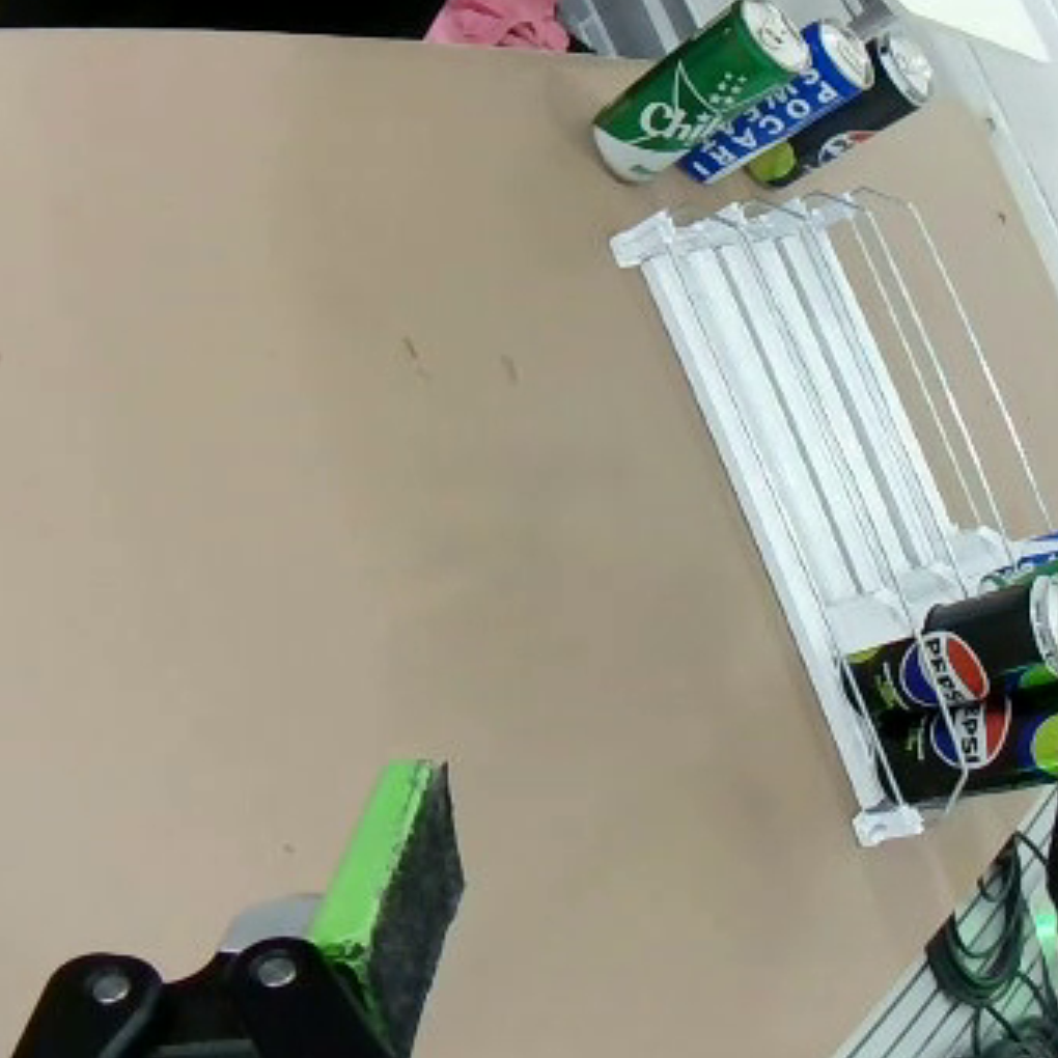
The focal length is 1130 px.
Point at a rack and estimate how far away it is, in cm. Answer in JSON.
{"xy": [826, 340], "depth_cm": 74.5}
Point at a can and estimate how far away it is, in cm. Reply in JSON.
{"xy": [751, 51], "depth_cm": 56.3}
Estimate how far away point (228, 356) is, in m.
0.44
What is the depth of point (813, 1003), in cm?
54.4
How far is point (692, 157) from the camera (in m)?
0.70
